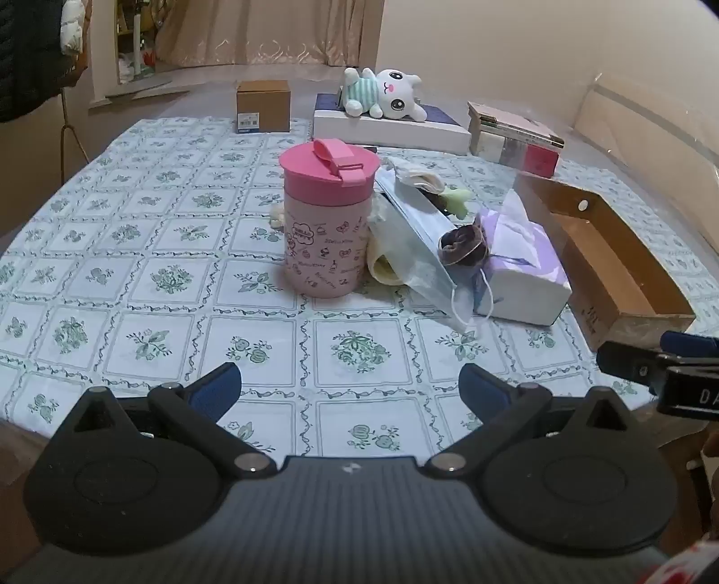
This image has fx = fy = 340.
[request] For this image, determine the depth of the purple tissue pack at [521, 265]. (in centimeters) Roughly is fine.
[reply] 30
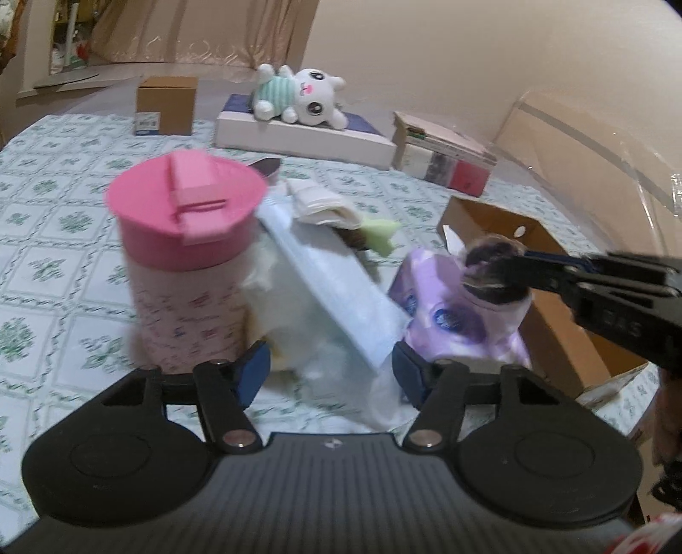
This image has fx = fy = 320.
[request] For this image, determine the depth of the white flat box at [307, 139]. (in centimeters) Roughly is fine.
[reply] 56
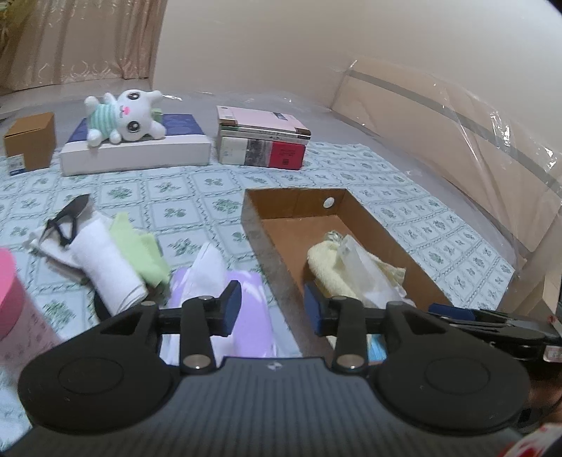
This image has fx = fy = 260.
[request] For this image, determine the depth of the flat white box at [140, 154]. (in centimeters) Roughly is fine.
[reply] 50
